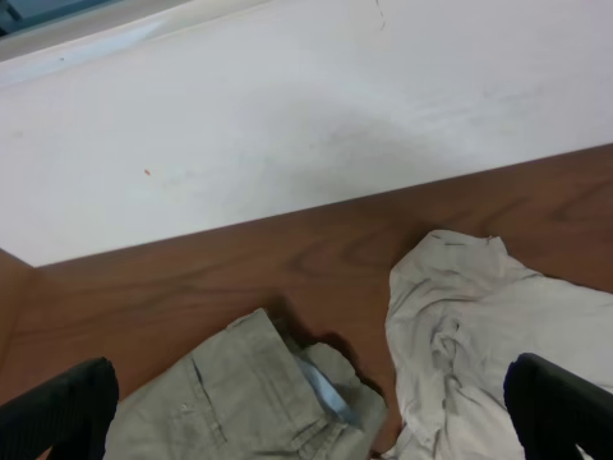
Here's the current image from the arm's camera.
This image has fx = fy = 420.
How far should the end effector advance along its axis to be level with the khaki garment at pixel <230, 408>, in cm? 25.4 cm from the fingertips.
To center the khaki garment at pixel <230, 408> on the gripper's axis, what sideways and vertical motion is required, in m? Go 0.091 m left and 0.307 m down.
